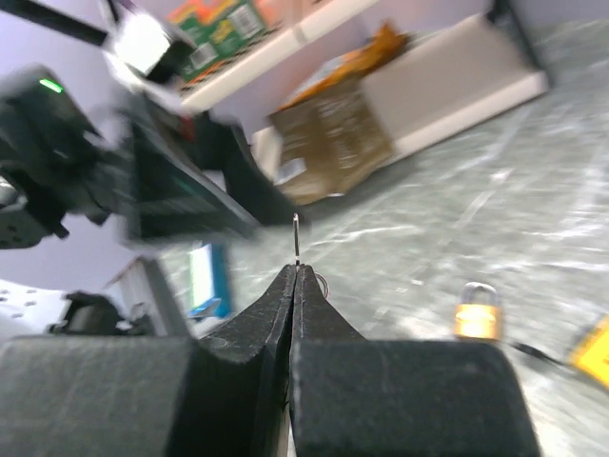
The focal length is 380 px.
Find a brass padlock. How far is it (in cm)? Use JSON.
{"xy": [479, 321], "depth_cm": 33.8}
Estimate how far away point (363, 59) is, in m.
0.687
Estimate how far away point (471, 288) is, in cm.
37.0
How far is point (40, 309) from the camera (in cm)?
45.2
